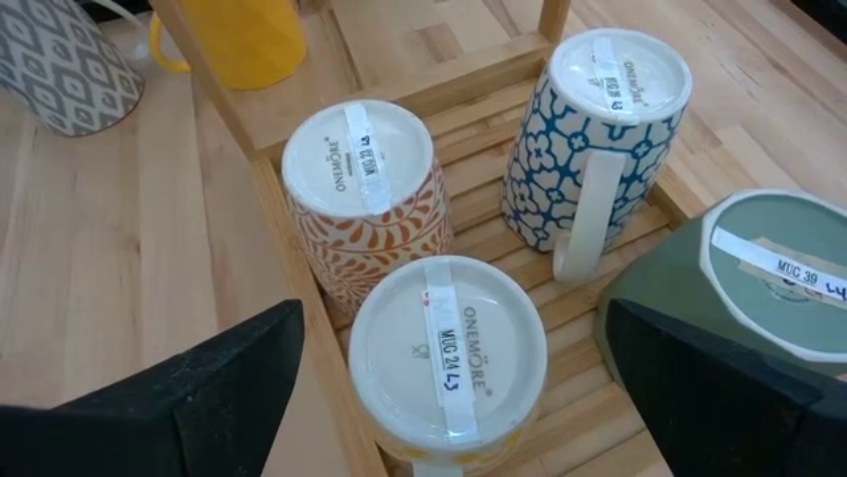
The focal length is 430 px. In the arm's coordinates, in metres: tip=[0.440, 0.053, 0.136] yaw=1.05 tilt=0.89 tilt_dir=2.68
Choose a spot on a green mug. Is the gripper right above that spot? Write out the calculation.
Green mug: at (766, 298)
Spot straight below the gripper: (460, 350)
Gap right in the image ≈ 0.111 m
Gap up in the image ≈ 0.021 m
Image right, in the arm's axes = (cos(yaw), sin(yaw)) = (cos(1.05), sin(1.05)) = (0.498, 0.867)
Image up, in the arm's axes = (-sin(yaw), cos(yaw)) = (-0.867, 0.498)
Move = gap right × image right + gap up × image up = 0.111 × (0.498, 0.867) + 0.021 × (-0.867, 0.498) = (0.037, 0.107) m
Goal = tip + move = (0.440, 0.053) + (0.037, 0.107) = (0.477, 0.160) m
Distance to move = √(0.037² + 0.107²) = 0.113 m
Lined up (within 0.02 m)? 0.113 ≥ 0.02, so no
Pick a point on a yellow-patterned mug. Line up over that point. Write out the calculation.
Yellow-patterned mug: at (447, 347)
Spot straight below the gripper: (460, 350)
Gap right in the image ≈ -0.004 m
Gap up in the image ≈ 0.001 m
Image right, in the arm's axes = (cos(yaw), sin(yaw)) = (cos(1.05), sin(1.05)) = (0.498, 0.867)
Image up, in the arm's axes = (-sin(yaw), cos(yaw)) = (-0.867, 0.498)
Move = gap right × image right + gap up × image up = -0.004 × (0.498, 0.867) + 0.001 × (-0.867, 0.498) = (-0.003, -0.003) m
Goal = tip + move = (0.440, 0.053) + (-0.003, -0.003) = (0.437, 0.050) m
Distance to move = √((-0.003)² + (-0.003)²) = 0.004 m
Already lined up (within 0.02 m)? 0.004 < 0.02, so yes
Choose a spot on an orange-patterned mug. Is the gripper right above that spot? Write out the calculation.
Orange-patterned mug: at (360, 172)
Spot straight below the gripper: (460, 350)
Gap right in the image ≈ -0.038 m
Gap up in the image ≈ 0.075 m
Image right, in the arm's axes = (cos(yaw), sin(yaw)) = (cos(1.05), sin(1.05)) = (0.498, 0.867)
Image up, in the arm's axes = (-sin(yaw), cos(yaw)) = (-0.867, 0.498)
Move = gap right × image right + gap up × image up = -0.038 × (0.498, 0.867) + 0.075 × (-0.867, 0.498) = (-0.084, 0.004) m
Goal = tip + move = (0.440, 0.053) + (-0.084, 0.004) = (0.356, 0.057) m
Distance to move = √((-0.084)² + 0.004²) = 0.084 m
Lined up (within 0.02 m)? 0.084 ≥ 0.02, so no
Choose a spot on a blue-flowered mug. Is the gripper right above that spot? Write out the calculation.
Blue-flowered mug: at (602, 119)
Spot straight below the gripper: (460, 350)
Gap right in the image ≈ 0.065 m
Gap up in the image ≈ 0.101 m
Image right, in the arm's axes = (cos(yaw), sin(yaw)) = (cos(1.05), sin(1.05)) = (0.498, 0.867)
Image up, in the arm's axes = (-sin(yaw), cos(yaw)) = (-0.867, 0.498)
Move = gap right × image right + gap up × image up = 0.065 × (0.498, 0.867) + 0.101 × (-0.867, 0.498) = (-0.055, 0.107) m
Goal = tip + move = (0.440, 0.053) + (-0.055, 0.107) = (0.385, 0.160) m
Distance to move = √((-0.055)² + 0.107²) = 0.120 m
Lined up (within 0.02 m)? 0.120 ≥ 0.02, so no
